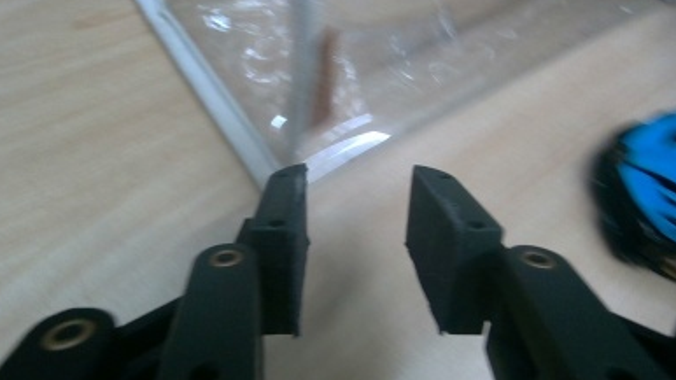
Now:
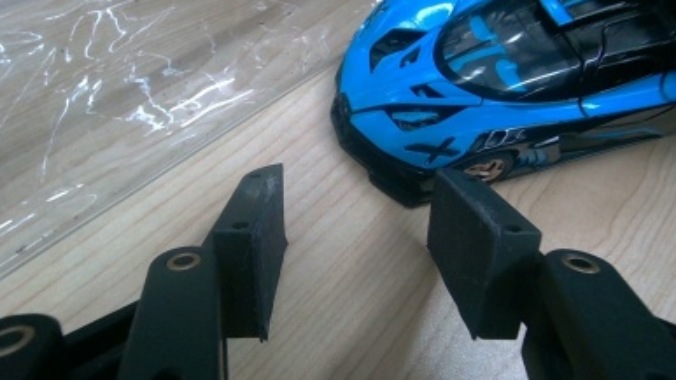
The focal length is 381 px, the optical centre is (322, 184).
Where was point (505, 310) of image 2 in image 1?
on the gripper
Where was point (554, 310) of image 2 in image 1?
on the gripper
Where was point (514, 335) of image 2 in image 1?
on the gripper
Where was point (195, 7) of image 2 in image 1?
out of view
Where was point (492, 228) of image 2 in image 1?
on the gripper
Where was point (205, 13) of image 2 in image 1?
out of view
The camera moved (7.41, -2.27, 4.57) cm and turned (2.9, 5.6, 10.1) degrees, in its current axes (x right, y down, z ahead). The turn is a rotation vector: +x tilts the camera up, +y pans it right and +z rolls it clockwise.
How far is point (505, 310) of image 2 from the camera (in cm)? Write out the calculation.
Same point in image 1: it moves with the camera, so can't triangulate
Depth by eye ≈ 7.2 cm
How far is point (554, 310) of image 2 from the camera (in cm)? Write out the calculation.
Same point in image 1: it moves with the camera, so can't triangulate
Depth by eye ≈ 5.9 cm
